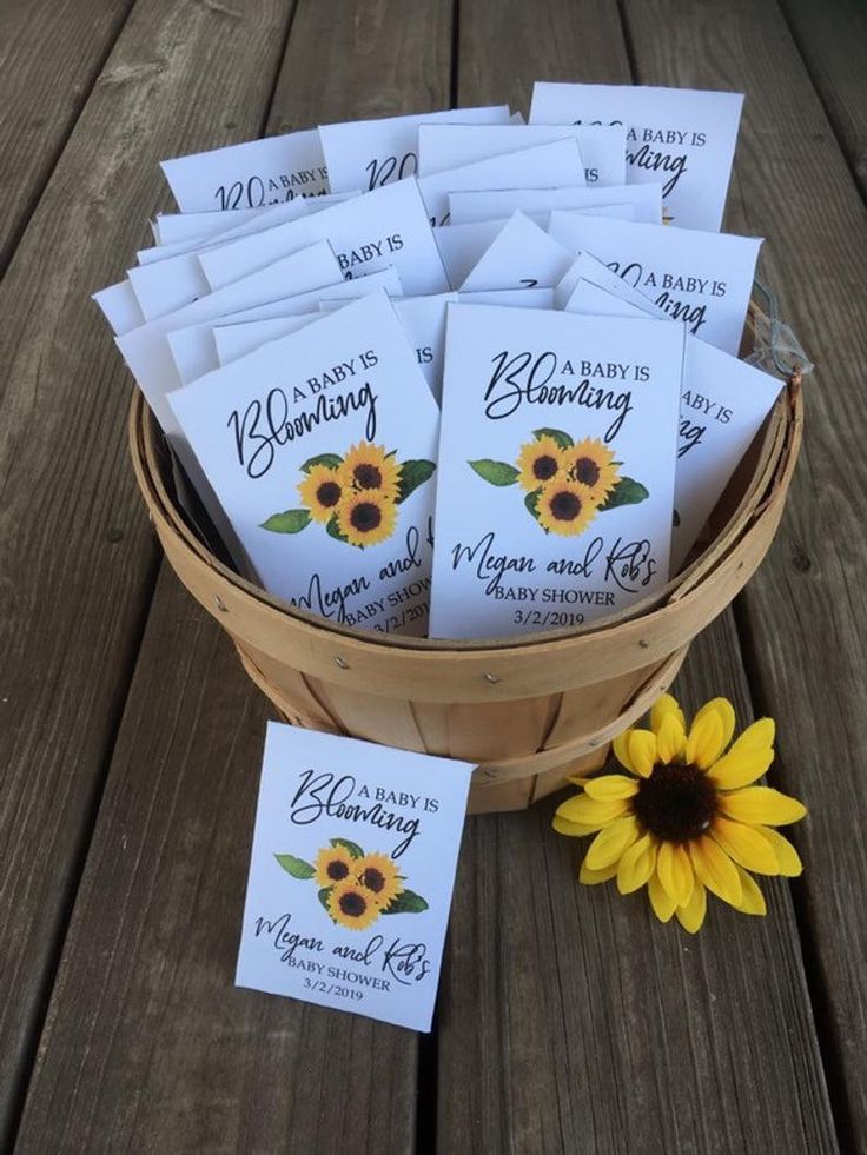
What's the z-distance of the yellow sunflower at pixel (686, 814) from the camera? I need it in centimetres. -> The camera is 61 centimetres from the yellow sunflower at pixel (686, 814).
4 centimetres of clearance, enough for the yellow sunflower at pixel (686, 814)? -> no
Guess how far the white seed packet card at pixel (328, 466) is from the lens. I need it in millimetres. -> Close to 553 millimetres.
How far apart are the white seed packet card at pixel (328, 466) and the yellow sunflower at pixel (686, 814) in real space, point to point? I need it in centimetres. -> Looks like 20 centimetres.
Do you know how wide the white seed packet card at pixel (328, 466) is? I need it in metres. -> Probably around 0.08 metres.
